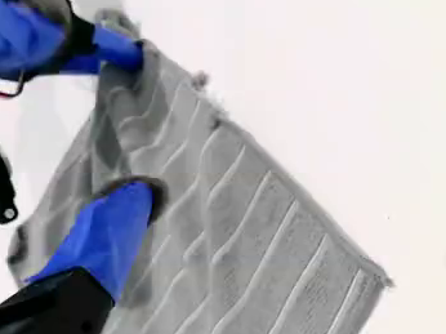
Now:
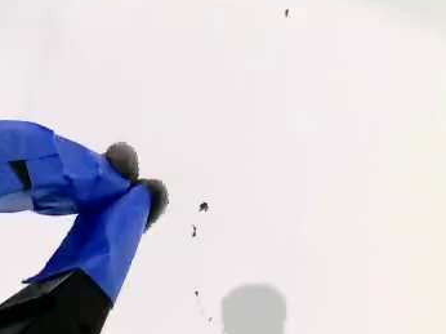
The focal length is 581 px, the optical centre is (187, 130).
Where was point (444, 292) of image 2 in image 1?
out of view
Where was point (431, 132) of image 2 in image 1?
out of view
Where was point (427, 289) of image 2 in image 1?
out of view
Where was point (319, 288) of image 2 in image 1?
out of view
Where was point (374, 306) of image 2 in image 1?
out of view
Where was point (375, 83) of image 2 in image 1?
out of view
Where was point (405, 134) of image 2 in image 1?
out of view
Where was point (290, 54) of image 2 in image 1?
out of view
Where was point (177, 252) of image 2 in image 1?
out of view
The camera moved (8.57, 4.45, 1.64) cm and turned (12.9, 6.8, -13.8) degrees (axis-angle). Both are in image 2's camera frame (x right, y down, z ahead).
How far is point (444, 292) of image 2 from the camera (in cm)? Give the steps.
In image 1: out of view, so can't triangulate
Depth by eye ≈ 13.1 cm
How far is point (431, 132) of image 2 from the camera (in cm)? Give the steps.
In image 1: out of view, so can't triangulate
Depth by eye ≈ 15.3 cm
